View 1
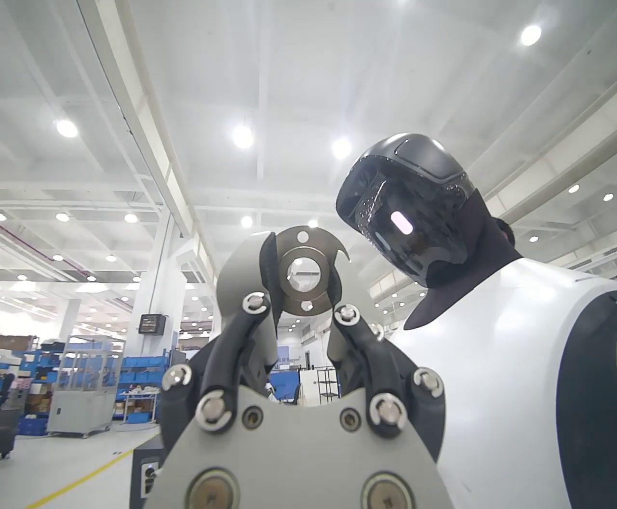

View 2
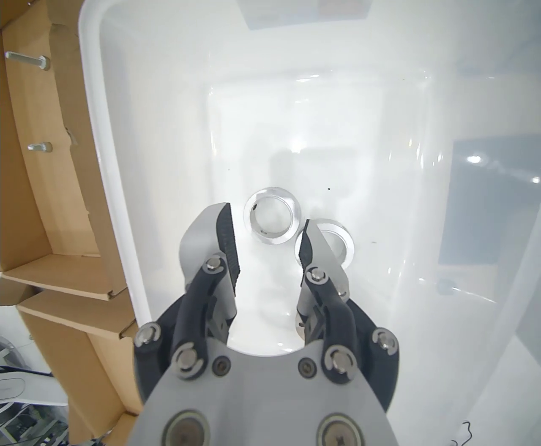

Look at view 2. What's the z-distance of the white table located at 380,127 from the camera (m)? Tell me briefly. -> 0.15 meters.
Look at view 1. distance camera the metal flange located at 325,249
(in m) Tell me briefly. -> That's 0.13 meters.
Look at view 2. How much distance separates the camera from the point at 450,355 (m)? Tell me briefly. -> I'd say 0.19 meters.
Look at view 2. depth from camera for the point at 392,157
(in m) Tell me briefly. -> Around 0.15 meters.
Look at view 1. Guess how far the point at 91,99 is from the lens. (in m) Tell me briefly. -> The depth is 3.27 meters.
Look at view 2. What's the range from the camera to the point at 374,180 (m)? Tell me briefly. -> It's roughly 0.16 meters from the lens.
